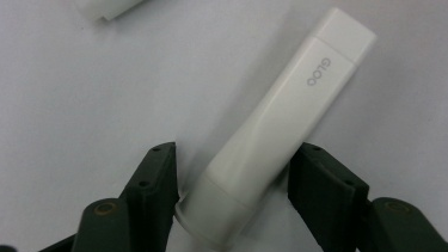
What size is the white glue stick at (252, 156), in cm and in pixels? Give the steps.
True size ≈ 8.3 cm
Edges: (192, 236), (357, 22)
Size in the image = √((357 - 192)² + (236 - 22)²) = 270 px
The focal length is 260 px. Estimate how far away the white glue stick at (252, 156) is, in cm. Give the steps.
Distance from the camera = focal length × true size / size in the image = 260 × 8.3 / 270 = 8.0 cm
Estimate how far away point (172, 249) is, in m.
0.110
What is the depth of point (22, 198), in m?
0.112
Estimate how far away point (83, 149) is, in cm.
11.0
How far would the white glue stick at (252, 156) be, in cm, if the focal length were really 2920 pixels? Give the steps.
Distance from the camera = focal length × true size / size in the image = 2920 × 8.3 / 270 = 89.8 cm
